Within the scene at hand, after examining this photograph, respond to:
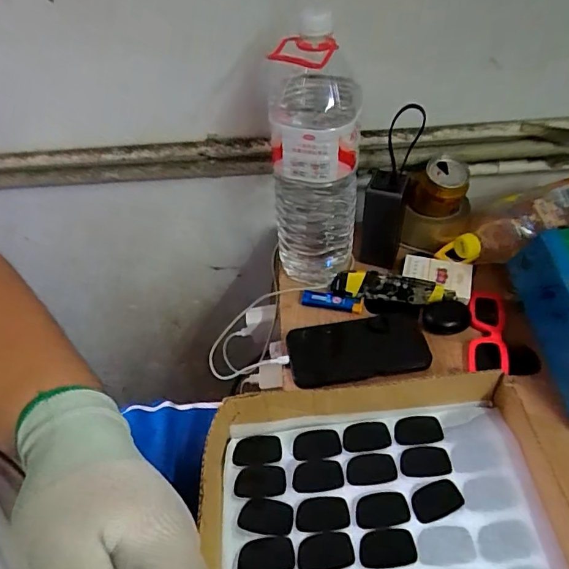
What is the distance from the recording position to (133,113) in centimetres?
66.1

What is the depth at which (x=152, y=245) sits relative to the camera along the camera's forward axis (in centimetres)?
79.4

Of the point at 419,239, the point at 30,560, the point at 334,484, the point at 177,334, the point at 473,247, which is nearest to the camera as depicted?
the point at 30,560

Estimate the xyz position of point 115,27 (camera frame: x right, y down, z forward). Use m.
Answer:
(-0.208, -0.315, 0.575)

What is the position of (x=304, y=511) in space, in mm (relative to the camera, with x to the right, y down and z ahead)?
(19, 213, 439)

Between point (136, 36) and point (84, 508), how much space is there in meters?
0.558

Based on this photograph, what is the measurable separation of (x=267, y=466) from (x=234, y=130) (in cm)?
42.8

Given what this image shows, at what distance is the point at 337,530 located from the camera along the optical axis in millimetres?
426

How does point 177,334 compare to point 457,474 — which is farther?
point 177,334

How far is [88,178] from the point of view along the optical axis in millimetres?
656

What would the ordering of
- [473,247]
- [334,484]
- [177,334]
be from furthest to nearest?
[177,334], [473,247], [334,484]

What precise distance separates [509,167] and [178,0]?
1.685 feet

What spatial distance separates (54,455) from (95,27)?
21.60 inches

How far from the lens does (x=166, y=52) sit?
57.1 centimetres

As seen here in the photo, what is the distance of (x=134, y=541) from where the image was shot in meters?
0.200

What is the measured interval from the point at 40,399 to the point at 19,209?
575 millimetres

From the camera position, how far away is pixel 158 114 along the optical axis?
26.07 inches

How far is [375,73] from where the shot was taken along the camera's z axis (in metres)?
0.557

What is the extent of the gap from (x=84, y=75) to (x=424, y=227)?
0.513m

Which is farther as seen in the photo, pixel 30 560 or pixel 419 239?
pixel 419 239

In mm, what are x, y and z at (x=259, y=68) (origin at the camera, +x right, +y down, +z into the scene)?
(-28, -237, 512)

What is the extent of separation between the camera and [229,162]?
0.650 m

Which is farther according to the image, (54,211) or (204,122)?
(54,211)
